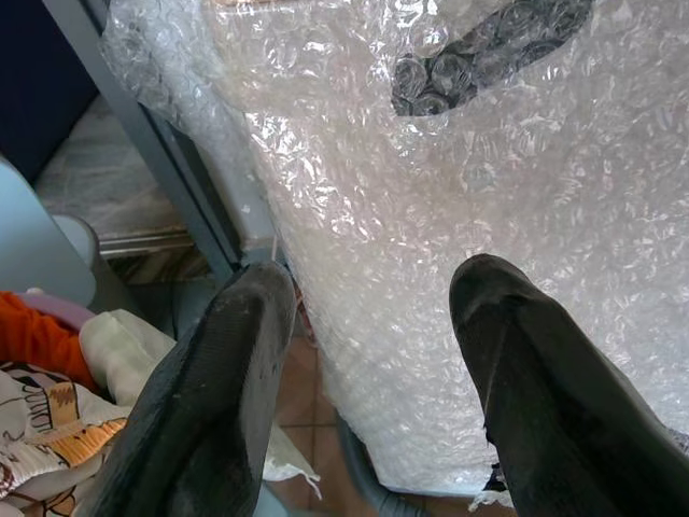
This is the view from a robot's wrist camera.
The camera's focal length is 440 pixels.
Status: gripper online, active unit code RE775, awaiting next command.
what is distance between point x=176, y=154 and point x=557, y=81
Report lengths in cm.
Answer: 76.3 centimeters.
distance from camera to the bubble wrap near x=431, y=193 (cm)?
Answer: 15.4 centimeters.
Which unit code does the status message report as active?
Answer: The active unit code is RE775.
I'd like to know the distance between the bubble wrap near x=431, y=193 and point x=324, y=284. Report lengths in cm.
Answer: 7.2 centimeters.
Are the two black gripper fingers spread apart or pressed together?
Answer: Spread apart
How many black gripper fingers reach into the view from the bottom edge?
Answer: There are two black gripper fingers.
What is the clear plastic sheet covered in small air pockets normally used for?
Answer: Protecting items from damage
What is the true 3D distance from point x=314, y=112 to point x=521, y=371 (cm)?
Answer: 10.8 centimeters.
